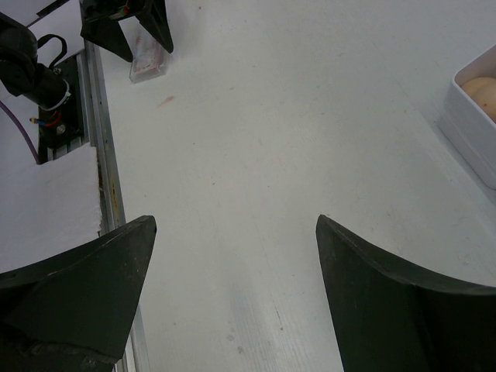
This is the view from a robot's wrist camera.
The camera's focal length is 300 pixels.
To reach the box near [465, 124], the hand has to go right.
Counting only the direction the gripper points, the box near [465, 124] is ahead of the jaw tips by 5.2 in.
